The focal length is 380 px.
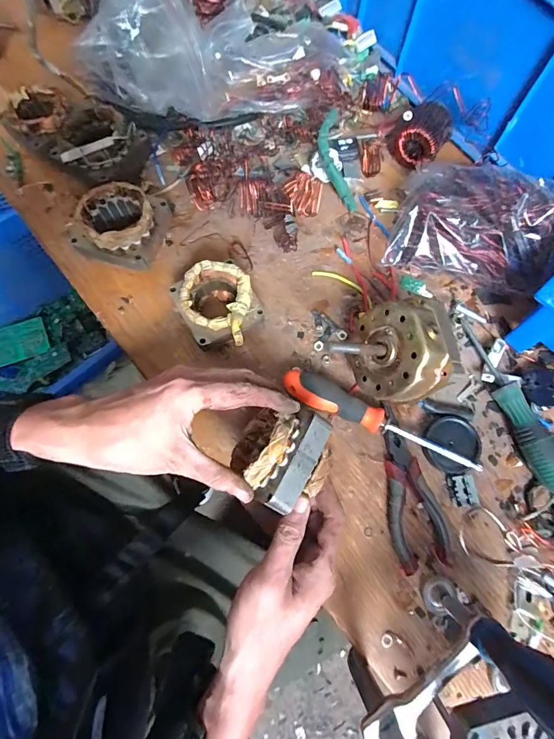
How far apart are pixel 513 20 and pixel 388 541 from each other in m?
0.546

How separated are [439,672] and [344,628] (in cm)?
10.1

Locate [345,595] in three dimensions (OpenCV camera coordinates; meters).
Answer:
(0.062, 0.201, 0.337)

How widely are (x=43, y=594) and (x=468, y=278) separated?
54.2cm

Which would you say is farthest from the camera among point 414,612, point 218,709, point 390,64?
point 390,64

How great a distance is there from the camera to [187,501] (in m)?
0.521

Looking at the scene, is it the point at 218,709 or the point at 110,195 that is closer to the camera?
the point at 218,709

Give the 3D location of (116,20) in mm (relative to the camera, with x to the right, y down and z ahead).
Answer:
(-165, -362, 397)

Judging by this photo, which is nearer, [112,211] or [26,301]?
[112,211]

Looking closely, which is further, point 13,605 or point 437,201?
point 437,201

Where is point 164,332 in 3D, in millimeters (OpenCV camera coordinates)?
(-119, -39, 409)

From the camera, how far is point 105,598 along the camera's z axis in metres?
0.408

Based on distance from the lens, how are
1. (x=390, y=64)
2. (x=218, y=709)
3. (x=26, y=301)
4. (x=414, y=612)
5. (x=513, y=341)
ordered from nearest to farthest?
(x=218, y=709) → (x=414, y=612) → (x=513, y=341) → (x=390, y=64) → (x=26, y=301)

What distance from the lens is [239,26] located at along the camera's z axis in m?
0.460

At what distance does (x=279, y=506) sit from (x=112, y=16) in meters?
0.508

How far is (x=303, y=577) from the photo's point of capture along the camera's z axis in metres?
0.277

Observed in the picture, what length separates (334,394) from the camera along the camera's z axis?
359mm

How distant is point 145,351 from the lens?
40.5 centimetres

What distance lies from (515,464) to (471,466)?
0.059m

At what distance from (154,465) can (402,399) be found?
0.219 metres

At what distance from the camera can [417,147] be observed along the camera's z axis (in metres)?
0.453

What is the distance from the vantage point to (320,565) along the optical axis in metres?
0.278

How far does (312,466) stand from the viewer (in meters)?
0.296
